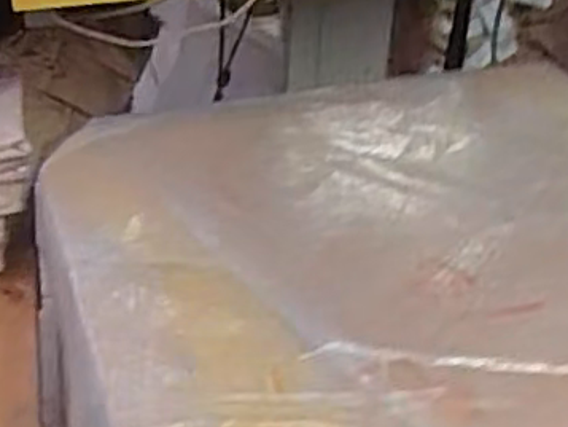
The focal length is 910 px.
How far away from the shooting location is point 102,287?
1.875ft

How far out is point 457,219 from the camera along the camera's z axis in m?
0.66

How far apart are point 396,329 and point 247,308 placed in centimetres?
8.8

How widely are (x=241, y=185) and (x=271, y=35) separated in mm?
773

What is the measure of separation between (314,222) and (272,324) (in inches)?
4.79

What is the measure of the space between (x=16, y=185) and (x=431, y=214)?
16.83 inches

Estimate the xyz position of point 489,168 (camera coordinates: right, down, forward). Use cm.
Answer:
(14.9, -3.4, 71.3)

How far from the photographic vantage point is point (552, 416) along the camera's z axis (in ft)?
1.65

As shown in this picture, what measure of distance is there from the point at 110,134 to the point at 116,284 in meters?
0.20

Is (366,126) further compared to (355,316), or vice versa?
(366,126)

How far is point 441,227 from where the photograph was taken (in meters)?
0.66

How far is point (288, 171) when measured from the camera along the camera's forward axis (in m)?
0.71

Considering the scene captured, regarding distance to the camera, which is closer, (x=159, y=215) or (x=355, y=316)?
(x=355, y=316)

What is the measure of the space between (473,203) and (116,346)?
0.937 ft

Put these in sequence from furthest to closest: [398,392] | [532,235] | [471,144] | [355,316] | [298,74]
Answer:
1. [298,74]
2. [471,144]
3. [532,235]
4. [355,316]
5. [398,392]

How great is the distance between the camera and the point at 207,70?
4.542 feet

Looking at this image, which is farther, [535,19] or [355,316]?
[535,19]

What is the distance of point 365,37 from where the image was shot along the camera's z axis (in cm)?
98.3

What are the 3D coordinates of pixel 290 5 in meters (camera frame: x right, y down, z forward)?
(0.005, -0.202, 0.902)

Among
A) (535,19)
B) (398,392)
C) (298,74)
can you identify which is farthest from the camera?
(535,19)

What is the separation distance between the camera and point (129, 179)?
695 mm

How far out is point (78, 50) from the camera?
114.1 centimetres

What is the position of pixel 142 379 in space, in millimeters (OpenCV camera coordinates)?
(-78, 92, 497)
